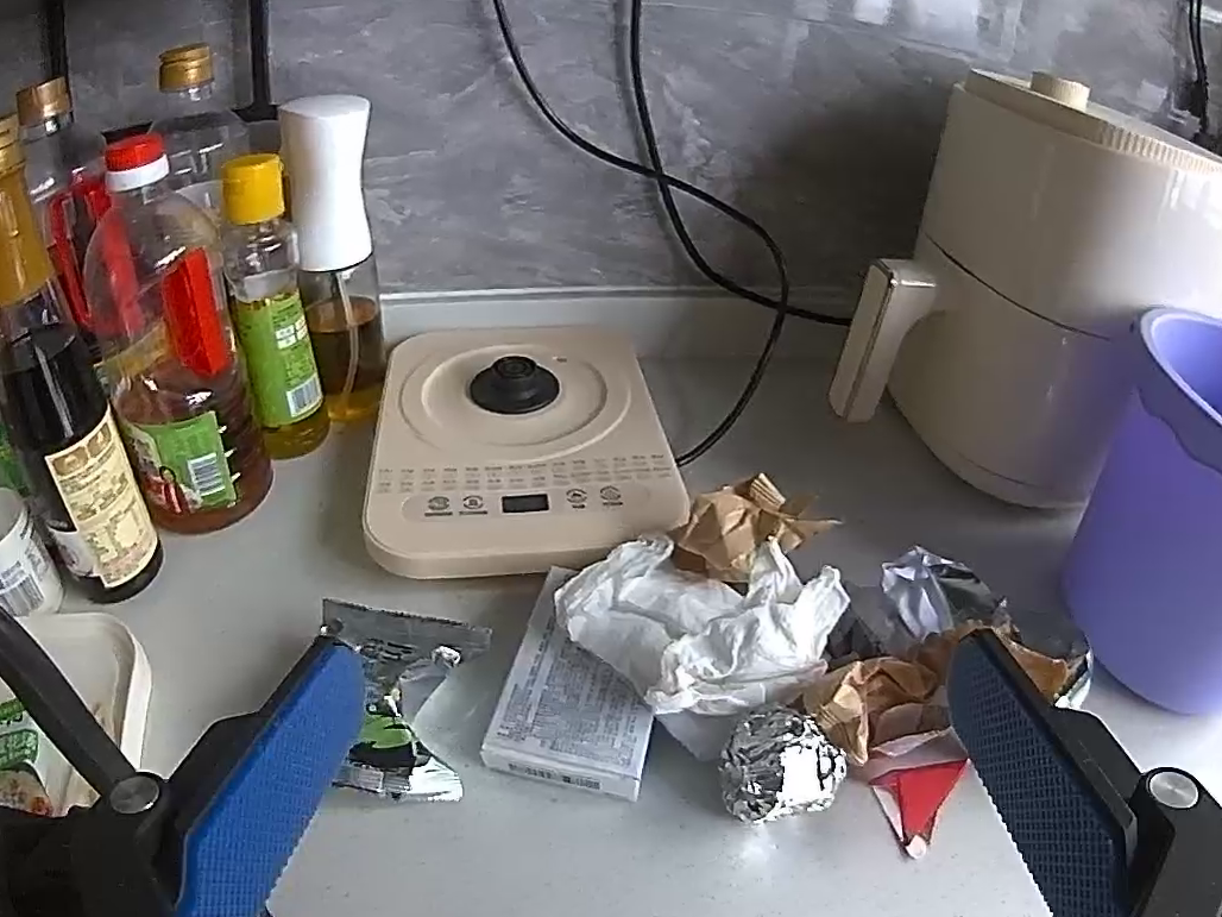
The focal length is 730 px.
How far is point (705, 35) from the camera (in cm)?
44.0
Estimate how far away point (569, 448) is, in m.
0.415
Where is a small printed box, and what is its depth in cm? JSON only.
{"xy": [575, 709], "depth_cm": 28.2}
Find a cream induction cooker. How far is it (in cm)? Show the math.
Pixel: (523, 447)
Endpoints: (369, 457), (670, 445)
Apparent size = sqrt((670 - 369)^2 + (457 - 445)^2) = 301 px
Real size ≈ 17.3 cm
Distance from the camera = focal length * real size / apparent size = 730 * 17.3 / 301 = 42.0 cm
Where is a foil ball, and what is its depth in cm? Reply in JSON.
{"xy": [781, 764], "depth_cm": 25.0}
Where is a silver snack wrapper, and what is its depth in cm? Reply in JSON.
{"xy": [391, 699], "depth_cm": 25.4}
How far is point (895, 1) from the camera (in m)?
0.443
